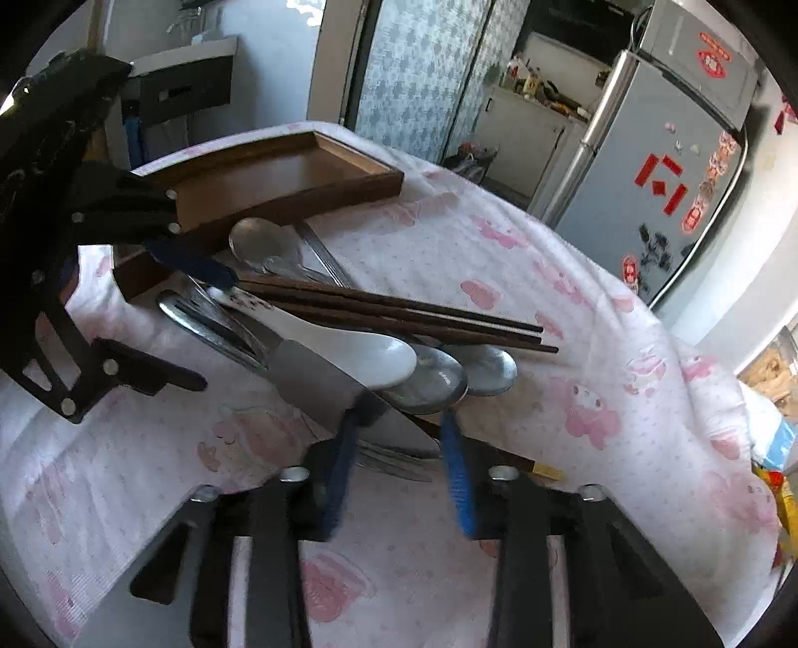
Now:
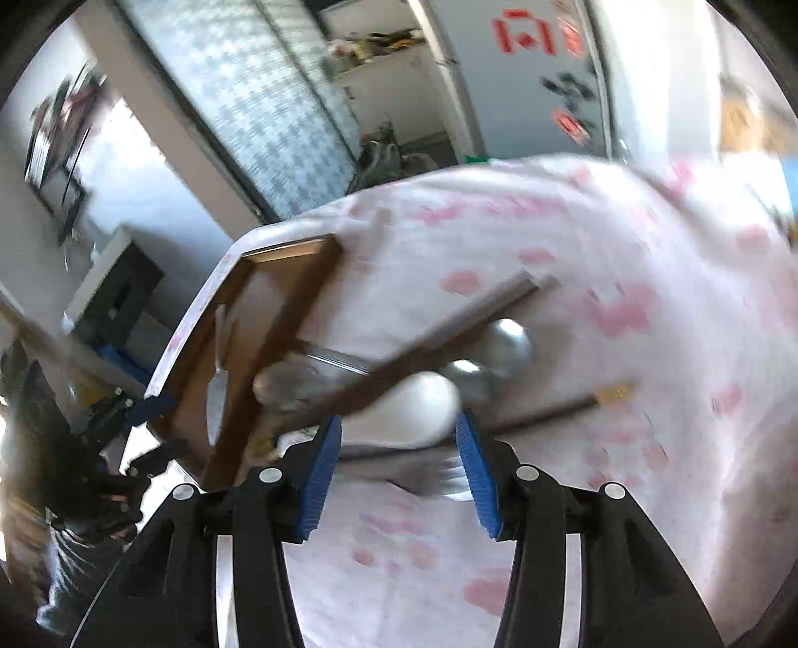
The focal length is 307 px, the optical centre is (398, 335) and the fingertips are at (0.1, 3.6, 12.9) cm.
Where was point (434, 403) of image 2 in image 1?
[390, 365]
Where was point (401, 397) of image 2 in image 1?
[362, 334]
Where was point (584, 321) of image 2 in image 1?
[556, 403]
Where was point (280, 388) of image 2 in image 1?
[258, 243]
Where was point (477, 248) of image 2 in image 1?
[509, 280]
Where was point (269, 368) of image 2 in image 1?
[263, 222]
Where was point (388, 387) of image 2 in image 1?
[357, 317]
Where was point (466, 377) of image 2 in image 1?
[436, 367]
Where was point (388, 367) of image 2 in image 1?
[368, 303]
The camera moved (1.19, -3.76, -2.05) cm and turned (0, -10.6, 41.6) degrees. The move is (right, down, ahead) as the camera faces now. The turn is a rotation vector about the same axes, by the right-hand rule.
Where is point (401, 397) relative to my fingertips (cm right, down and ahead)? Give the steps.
Match in image 1: (362, 334)
Lens distortion: small
Without the rotation = (362, 334) rotated by (0, 10.6, -41.6) degrees = (423, 338)
Shift in y = 338 − 397 = -59 px
Pixels from centre = 338 − 335 = 3 px
Depth = (focal length × move down − pixels from centre × move ahead) ÷ shift = (307 × (-3.76) − 3 × (-2.05)) ÷ (-59) = (-1154.32 − (-6.15)) ÷ (-59) = -1148.17 ÷ (-59) = 19.5 cm
Right of the camera = (x − centre x) × depth ÷ focal length = (401 − 398) × 19.5 ÷ 307 = 0.2 cm
Down from the camera = (y − centre y) × depth ÷ focal length = (397 − 335) × 19.5 ÷ 307 = 3.9 cm
From the fingertips = (right, down, depth) − fingertips = (0.2, 3.9, 19.5) − (0.1, 3.6, 12.9) = (0.1, 0.3, 6.6) cm
If I closed now, would that point be between the fingertips? no
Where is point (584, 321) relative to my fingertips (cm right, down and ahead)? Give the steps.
Match in image 1: (556, 403)
Lens distortion: too large to triangulate
Estimated depth ≈ 17.4 cm
Right of the camera ≈ 12.2 cm
Down from the camera ≈ -0.9 cm
From the fingertips = (right, down, depth) − fingertips = (12.2, -0.9, 17.4) − (0.1, 3.6, 12.9) = (12.1, -4.5, 4.5) cm
If I closed now, would that point be between the fingertips? no
